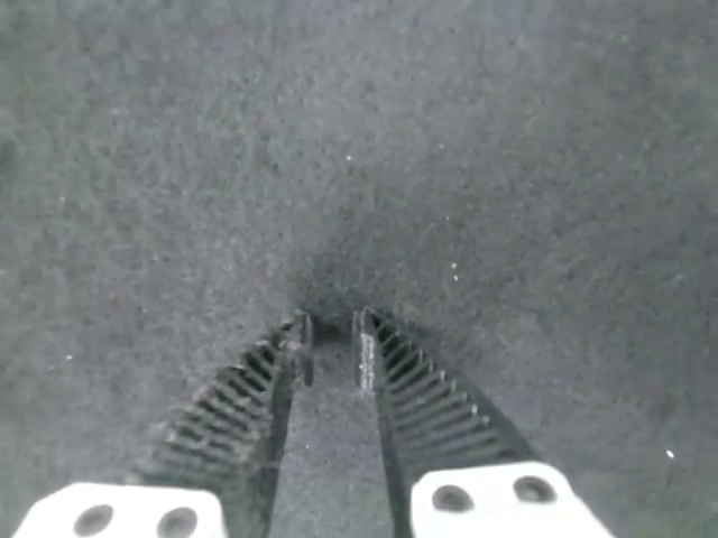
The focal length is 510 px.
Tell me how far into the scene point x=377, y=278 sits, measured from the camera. Approx. 11.9 cm.
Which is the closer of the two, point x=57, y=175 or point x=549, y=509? Point x=549, y=509.
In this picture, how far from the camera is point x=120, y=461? Approx. 13.4 cm.
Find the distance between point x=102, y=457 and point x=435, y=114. Approx. 12.0 cm.
